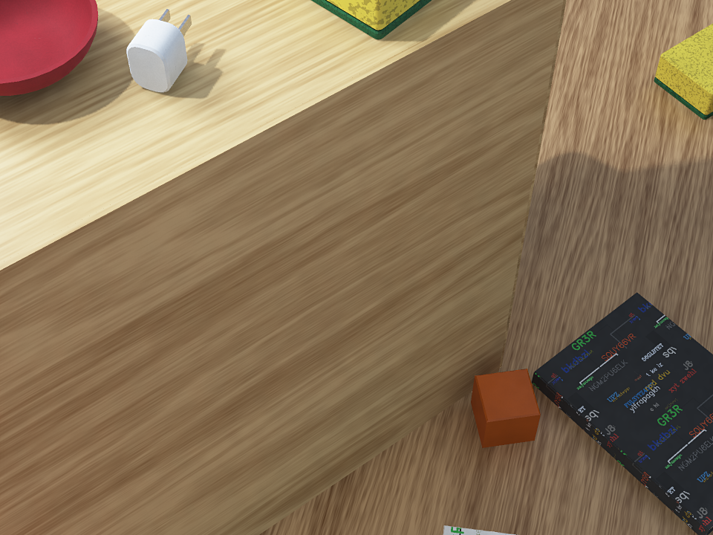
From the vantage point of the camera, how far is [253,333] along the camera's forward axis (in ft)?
2.49

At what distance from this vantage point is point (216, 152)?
62.3 centimetres

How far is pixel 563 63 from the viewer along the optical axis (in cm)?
129.6

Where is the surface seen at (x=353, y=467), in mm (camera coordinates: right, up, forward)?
(-3, -164, 997)

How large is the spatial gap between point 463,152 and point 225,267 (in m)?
0.18

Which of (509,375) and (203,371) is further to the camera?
(509,375)

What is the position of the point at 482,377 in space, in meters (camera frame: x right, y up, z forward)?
(0.104, -0.091, 1.004)

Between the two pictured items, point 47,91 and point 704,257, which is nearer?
point 47,91

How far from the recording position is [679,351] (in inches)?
41.46

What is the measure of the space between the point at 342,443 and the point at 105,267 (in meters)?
0.37

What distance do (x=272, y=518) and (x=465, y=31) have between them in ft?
1.48

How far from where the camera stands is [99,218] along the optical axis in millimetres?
597

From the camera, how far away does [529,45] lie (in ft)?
2.42

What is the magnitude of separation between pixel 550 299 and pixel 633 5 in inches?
16.63

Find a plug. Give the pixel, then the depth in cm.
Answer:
[158,53], 62.5 cm

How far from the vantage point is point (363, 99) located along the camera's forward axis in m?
0.67

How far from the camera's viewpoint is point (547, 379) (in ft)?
3.40

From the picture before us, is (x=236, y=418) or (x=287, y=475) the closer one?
(x=236, y=418)
